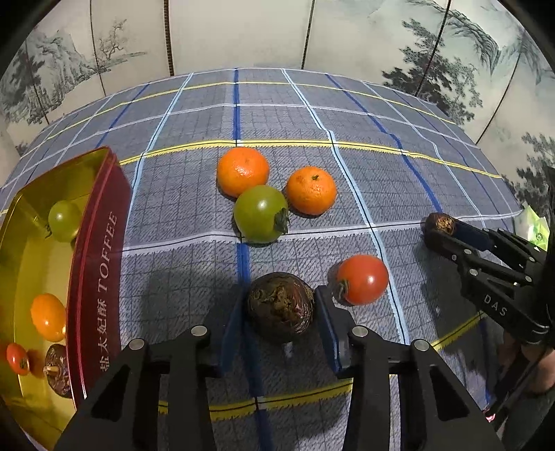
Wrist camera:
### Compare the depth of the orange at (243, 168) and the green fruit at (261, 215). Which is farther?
The orange.

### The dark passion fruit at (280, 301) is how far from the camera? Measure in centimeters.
Around 10.1 cm.

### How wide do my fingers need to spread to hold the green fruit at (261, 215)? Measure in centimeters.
Around 3.3 cm.

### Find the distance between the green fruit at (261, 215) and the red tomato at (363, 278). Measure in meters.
Around 0.069 m.

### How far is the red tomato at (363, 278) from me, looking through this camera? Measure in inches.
Around 4.4 in.

